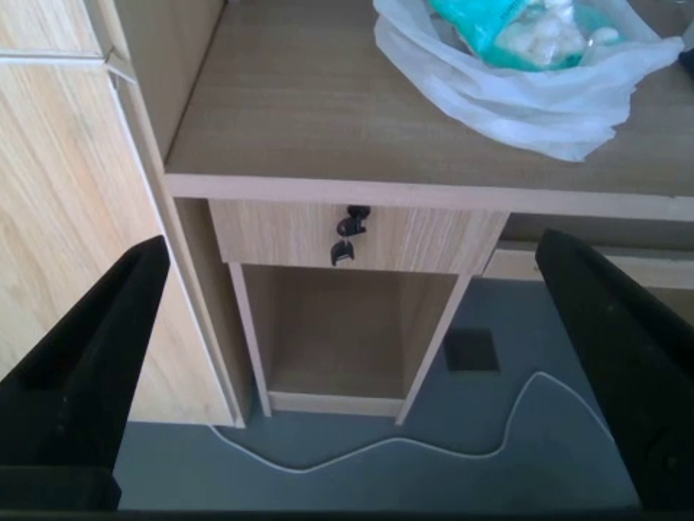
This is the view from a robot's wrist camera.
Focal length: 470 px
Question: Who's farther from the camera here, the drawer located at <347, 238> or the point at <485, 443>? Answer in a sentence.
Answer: That's the point at <485, 443>.

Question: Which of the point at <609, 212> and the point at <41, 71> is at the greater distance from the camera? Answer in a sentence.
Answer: I think the point at <609, 212>.

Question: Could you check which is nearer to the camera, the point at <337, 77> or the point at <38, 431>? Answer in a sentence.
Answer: The nearer one is the point at <38, 431>.

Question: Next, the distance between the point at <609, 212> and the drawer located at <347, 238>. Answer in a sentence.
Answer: They're about 24.0 cm apart.

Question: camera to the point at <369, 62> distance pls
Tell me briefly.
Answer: Around 53.9 cm.

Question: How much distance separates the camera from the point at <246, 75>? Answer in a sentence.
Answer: The depth is 51.0 cm.

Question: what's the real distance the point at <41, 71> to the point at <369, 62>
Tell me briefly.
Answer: roughly 33.7 cm

